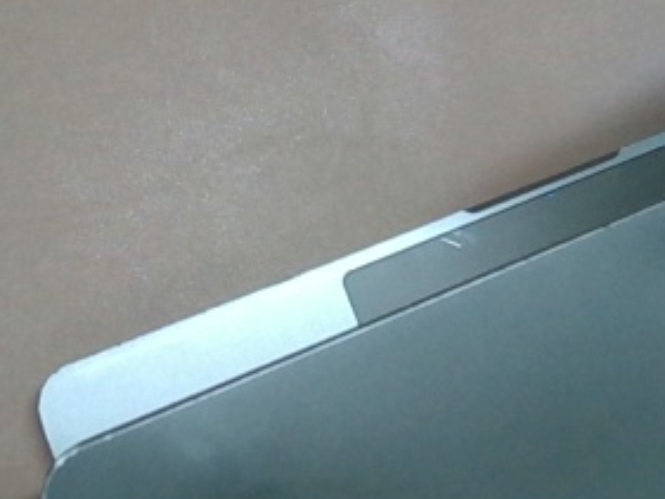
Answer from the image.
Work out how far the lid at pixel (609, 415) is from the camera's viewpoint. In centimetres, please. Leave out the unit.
17.9
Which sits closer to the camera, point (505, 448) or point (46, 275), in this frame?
point (505, 448)
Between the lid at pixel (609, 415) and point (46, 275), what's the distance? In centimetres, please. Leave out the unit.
13.9
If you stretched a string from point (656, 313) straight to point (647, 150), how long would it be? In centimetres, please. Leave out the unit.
10.7
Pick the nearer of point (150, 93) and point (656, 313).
point (656, 313)
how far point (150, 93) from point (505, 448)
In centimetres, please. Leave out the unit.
13.3
